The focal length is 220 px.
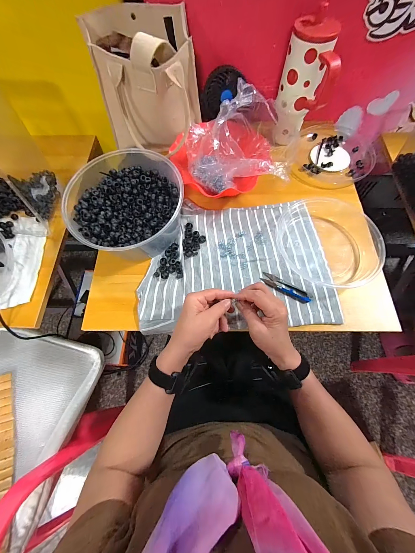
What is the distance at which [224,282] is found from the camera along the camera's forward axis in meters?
0.443

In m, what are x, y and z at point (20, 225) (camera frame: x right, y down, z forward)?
(-0.473, -0.129, 0.556)

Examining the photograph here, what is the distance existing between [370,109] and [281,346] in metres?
0.707

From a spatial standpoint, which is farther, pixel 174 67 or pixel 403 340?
pixel 403 340

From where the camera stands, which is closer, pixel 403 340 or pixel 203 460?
pixel 203 460

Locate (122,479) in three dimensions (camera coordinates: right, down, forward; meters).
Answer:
(-0.116, 0.277, 0.299)

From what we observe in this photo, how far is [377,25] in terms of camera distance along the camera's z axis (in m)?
0.455

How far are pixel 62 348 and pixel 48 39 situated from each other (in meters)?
0.773

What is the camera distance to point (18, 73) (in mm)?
539

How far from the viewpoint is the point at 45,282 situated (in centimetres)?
50.2

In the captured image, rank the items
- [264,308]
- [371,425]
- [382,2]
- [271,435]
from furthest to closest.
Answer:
[371,425]
[382,2]
[271,435]
[264,308]

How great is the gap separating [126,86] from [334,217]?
0.501 metres

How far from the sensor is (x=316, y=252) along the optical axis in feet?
1.516

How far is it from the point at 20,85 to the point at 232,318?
77.0 centimetres

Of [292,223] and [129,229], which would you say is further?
[292,223]

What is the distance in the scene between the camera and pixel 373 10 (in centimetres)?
43.9

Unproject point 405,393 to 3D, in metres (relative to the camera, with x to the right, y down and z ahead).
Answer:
(0.759, 0.448, 0.844)

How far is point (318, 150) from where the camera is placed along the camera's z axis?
0.577m

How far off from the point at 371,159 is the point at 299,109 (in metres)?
0.228

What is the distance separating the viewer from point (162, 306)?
1.391 ft

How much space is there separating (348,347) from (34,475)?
1036 mm

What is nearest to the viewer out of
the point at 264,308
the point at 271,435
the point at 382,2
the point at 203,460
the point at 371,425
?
the point at 203,460

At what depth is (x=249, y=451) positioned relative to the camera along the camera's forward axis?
13.53 inches
